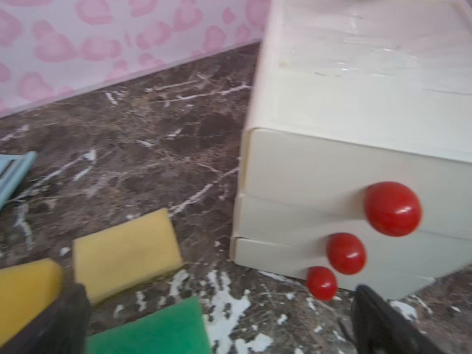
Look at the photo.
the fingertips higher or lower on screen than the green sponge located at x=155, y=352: Higher
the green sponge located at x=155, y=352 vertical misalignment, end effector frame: Down by 19.2 centimetres
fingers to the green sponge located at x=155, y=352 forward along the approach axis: 8.5 centimetres
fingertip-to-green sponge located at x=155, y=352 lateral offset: Left by 5.9 centimetres
